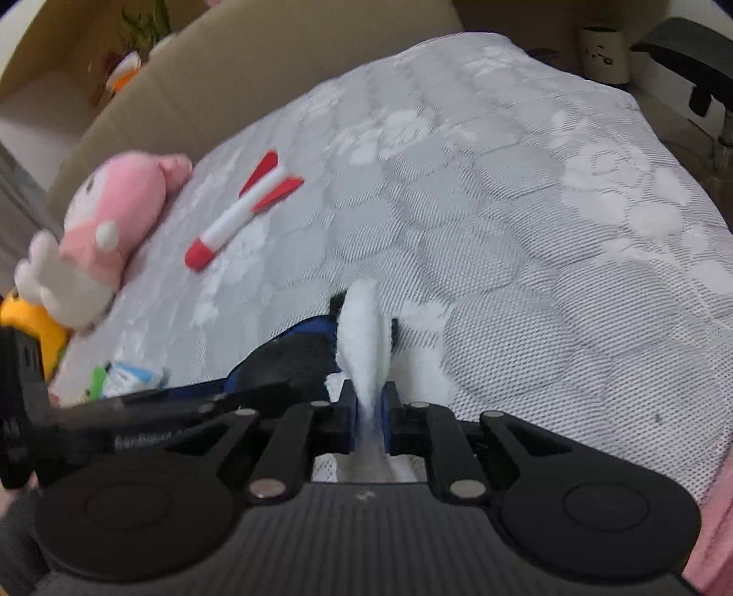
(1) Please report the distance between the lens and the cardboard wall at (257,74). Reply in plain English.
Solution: Approximately 64.4 cm.
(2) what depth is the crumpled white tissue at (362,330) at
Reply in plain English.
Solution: Looks like 15.5 cm.
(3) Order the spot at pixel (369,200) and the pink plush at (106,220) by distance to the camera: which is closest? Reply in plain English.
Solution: The spot at pixel (369,200) is the nearer one.
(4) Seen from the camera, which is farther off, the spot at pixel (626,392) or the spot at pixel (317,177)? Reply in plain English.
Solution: The spot at pixel (317,177) is deeper.
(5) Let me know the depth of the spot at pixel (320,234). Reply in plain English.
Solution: It's 32.0 cm away.
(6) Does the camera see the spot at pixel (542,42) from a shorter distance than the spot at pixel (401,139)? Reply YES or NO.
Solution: NO
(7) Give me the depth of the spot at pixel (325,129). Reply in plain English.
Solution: Maybe 47.6 cm.
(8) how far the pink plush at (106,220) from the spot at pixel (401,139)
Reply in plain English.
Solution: Close to 55.4 cm.
